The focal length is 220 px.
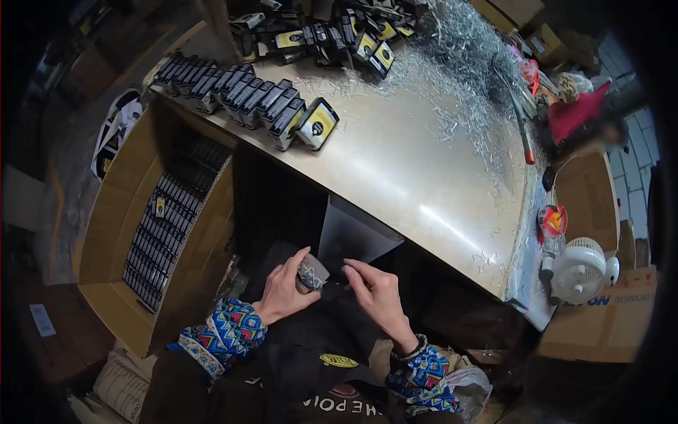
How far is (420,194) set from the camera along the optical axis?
0.363 metres

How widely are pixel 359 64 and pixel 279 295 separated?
48.3 centimetres

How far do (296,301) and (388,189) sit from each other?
250mm

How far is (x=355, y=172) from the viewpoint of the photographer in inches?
13.81

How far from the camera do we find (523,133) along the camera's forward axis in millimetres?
333

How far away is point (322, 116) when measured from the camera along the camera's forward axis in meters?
0.315

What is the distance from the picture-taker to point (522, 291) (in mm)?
368

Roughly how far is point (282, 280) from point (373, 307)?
0.522 ft

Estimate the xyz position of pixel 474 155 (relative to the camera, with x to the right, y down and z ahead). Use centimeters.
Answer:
(30.9, -13.5, 39.9)

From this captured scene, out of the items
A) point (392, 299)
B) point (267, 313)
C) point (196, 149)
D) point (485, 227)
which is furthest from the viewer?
point (196, 149)

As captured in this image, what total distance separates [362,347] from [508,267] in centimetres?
40.4

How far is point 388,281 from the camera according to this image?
0.975ft

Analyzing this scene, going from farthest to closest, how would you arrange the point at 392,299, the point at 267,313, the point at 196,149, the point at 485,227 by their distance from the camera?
the point at 196,149, the point at 485,227, the point at 267,313, the point at 392,299

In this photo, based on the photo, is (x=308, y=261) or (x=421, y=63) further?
(x=421, y=63)

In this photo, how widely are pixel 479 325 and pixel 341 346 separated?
0.688 metres

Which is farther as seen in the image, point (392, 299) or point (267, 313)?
point (267, 313)

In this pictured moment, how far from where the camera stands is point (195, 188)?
56.3 cm

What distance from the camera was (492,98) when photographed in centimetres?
43.9

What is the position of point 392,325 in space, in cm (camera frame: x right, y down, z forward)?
(8.5, 16.3, 28.4)

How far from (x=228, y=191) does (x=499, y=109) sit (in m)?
0.758

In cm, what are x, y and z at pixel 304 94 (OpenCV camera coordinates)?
(-5.8, -22.9, 36.1)

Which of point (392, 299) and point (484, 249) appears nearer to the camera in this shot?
point (392, 299)

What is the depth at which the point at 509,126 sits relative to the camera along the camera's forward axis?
1.459ft
